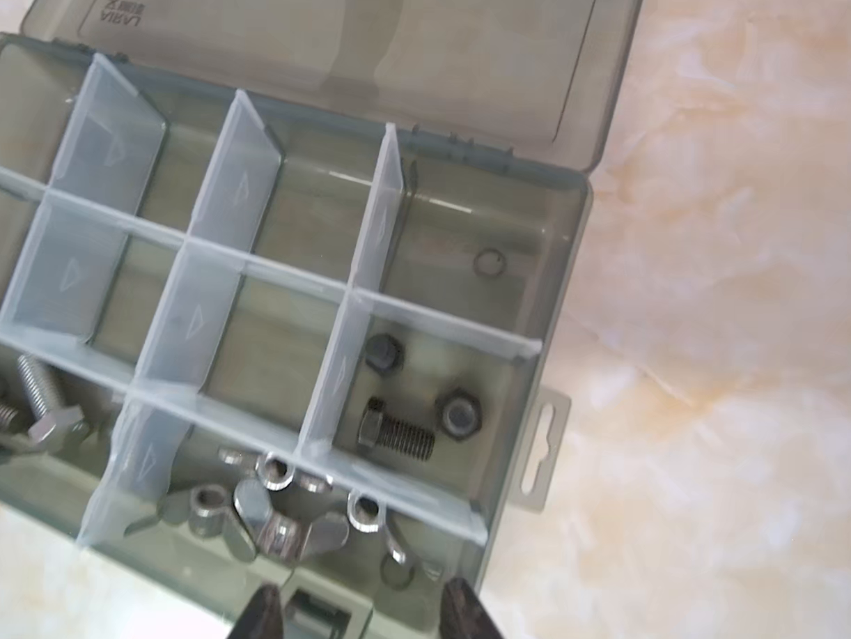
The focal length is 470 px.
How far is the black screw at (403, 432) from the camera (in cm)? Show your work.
True size: about 3.4 cm
Edges: (362, 419), (435, 443)
Size in pixels = sqrt((435 - 362)^2 + (443 - 419)^2) = 77 px
Distance = focal length * true size / size in pixels = 470 * 3.4 / 77 = 20.8 cm
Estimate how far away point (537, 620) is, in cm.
20.5
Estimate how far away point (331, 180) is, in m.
0.243
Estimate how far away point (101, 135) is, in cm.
22.4
